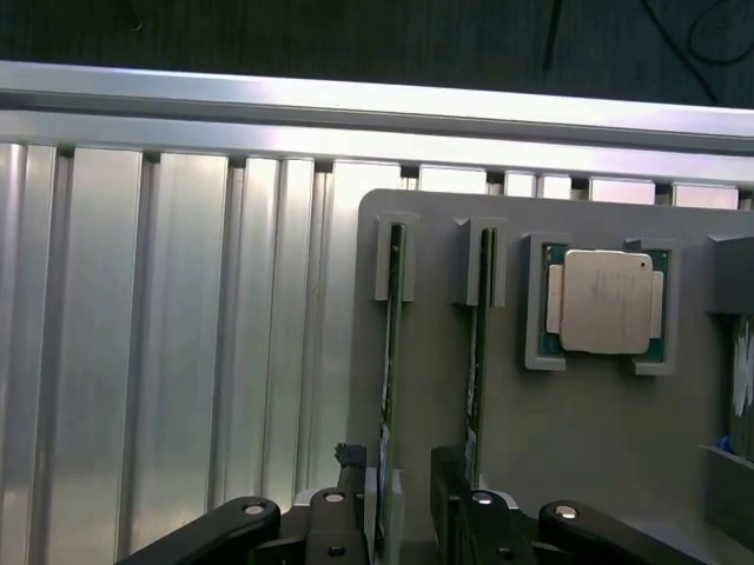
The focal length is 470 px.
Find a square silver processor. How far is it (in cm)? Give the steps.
Position in the image: (606, 291)
Endpoints: (547, 300), (651, 304)
Size in the image = sqrt((651 - 547)^2 + (304 - 300)^2) = 104 px
Physical size ≈ 4.4 cm
Distance = focal length * physical size / size in the image = 470 * 4.4 / 104 = 19.9 cm
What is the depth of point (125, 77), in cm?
21.2
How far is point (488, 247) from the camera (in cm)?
17.9
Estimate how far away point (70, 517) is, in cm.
20.9
